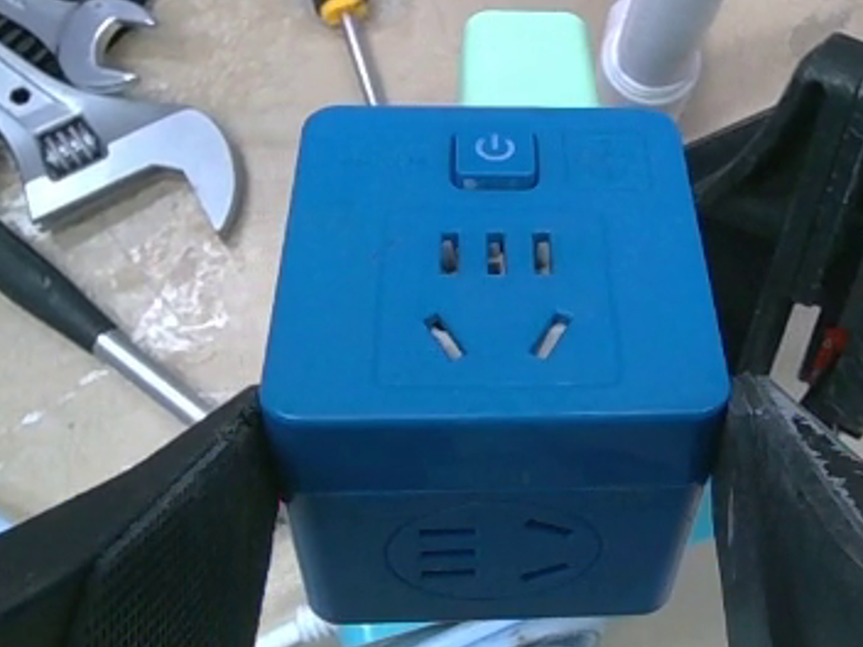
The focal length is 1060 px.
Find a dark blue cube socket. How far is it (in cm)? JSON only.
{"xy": [494, 381], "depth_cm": 13.0}
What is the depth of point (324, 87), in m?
0.39
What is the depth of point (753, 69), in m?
0.41
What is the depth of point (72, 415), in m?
0.34
